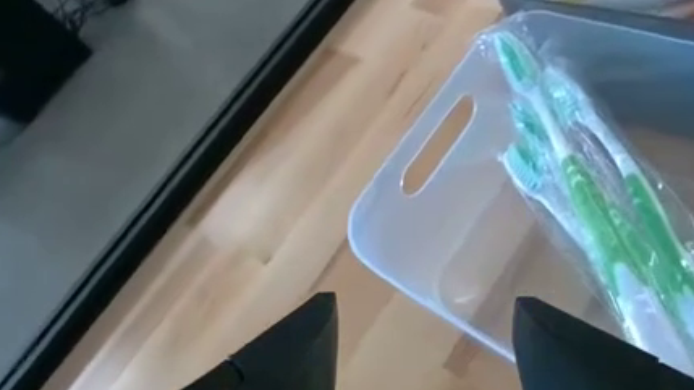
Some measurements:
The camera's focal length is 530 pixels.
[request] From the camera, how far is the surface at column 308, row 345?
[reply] Roughly 8.0 centimetres.
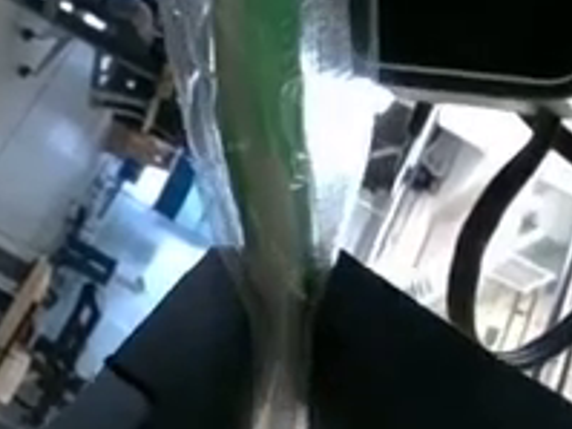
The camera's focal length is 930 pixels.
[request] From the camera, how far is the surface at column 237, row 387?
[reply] Roughly 7.7 centimetres.
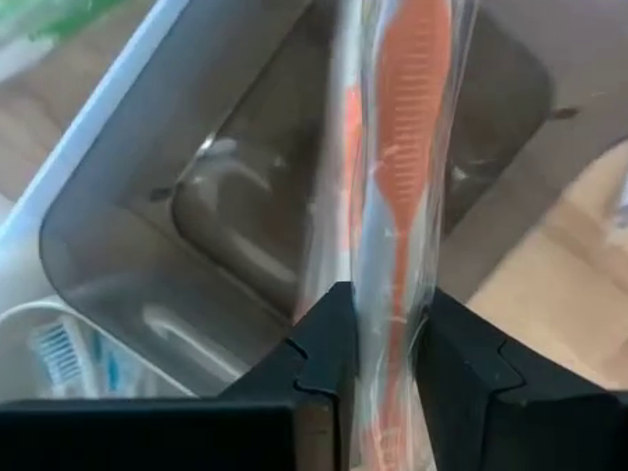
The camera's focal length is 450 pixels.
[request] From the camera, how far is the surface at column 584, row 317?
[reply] Roughly 22.5 centimetres.
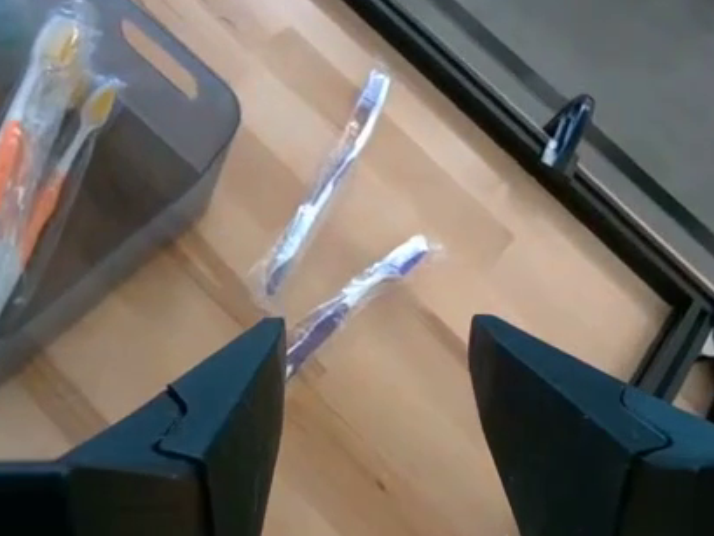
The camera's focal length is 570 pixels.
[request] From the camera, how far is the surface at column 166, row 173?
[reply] Roughly 33.2 centimetres.
